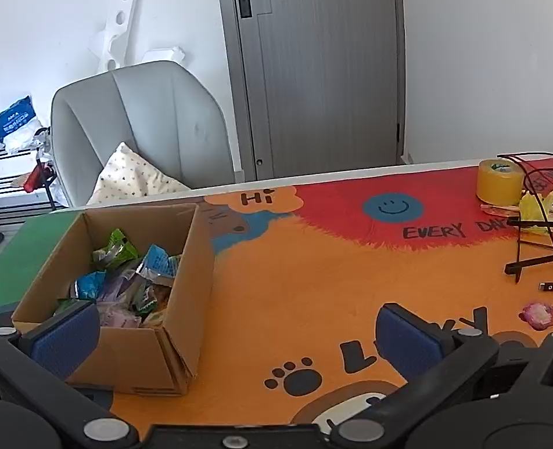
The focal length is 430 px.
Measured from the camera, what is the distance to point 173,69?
1.103 m

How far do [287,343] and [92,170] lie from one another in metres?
0.768

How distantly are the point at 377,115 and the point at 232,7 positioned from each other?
35.68 inches

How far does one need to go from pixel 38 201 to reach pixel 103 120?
1.432 metres

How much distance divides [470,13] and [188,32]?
125.6 cm

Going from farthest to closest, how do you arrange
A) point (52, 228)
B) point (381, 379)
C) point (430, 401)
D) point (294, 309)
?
point (52, 228)
point (294, 309)
point (381, 379)
point (430, 401)

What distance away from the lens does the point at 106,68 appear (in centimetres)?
179.0

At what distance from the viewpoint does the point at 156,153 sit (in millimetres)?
1128

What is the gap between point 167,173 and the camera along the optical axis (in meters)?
1.153

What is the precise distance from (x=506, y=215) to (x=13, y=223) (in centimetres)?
239.6

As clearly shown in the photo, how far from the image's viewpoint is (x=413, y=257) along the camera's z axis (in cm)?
54.3

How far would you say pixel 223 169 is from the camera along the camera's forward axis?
3.818 ft

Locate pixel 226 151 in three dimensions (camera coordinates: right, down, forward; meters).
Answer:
(-0.132, -0.197, 1.149)

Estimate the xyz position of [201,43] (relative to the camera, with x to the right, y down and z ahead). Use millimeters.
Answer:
(-343, -849, 1895)

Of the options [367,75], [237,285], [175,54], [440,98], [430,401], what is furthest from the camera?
[367,75]

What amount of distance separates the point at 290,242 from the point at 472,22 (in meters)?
1.154

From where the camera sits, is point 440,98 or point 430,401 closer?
point 430,401

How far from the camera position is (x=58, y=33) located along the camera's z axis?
1.785 meters

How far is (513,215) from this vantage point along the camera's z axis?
0.595 metres

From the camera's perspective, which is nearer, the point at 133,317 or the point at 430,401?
the point at 430,401

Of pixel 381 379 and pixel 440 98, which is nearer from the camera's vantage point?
pixel 381 379

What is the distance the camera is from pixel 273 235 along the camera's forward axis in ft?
2.014

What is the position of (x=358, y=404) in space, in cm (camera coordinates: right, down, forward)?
(7.7, 16.4, 36.7)
